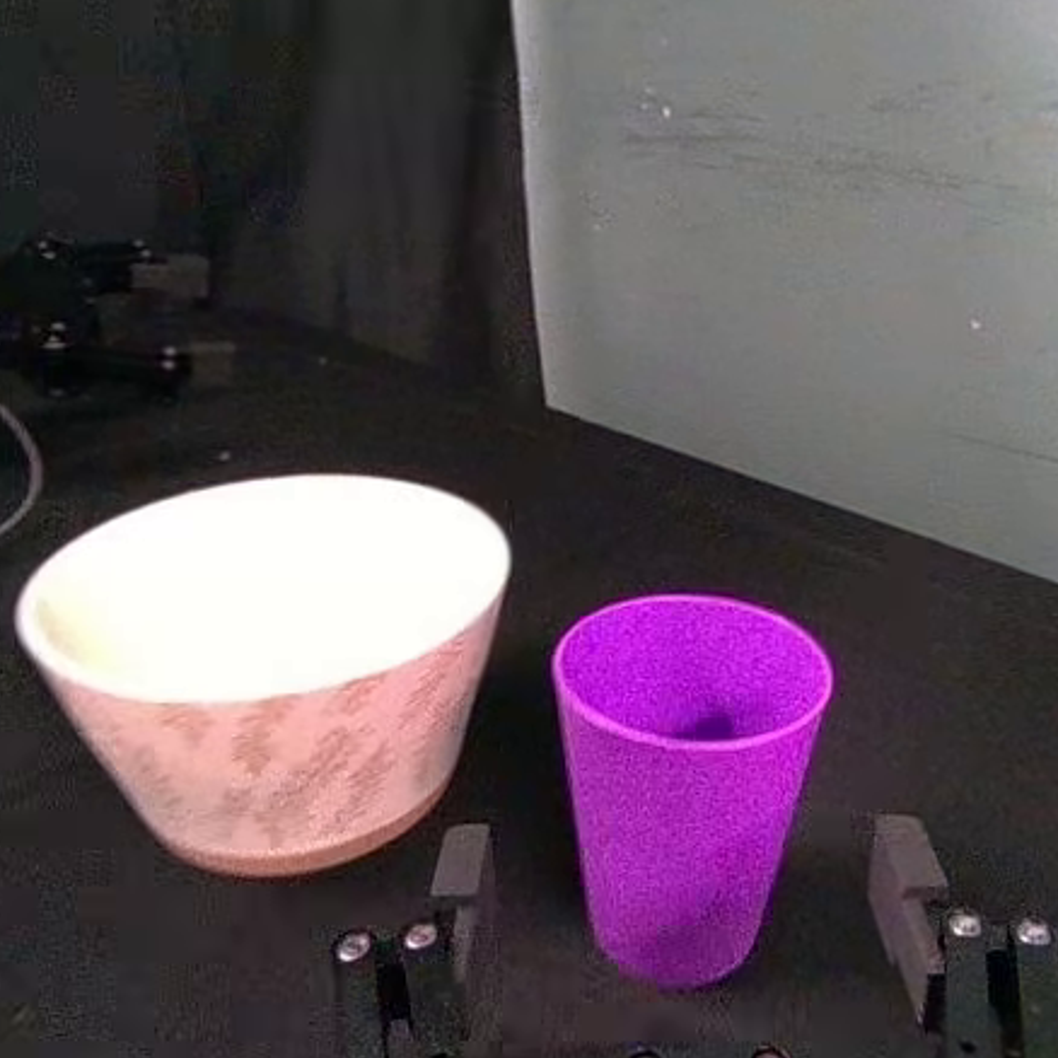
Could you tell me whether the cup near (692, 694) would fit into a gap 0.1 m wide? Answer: yep
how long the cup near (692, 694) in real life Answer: Best guess, 0.097 m.
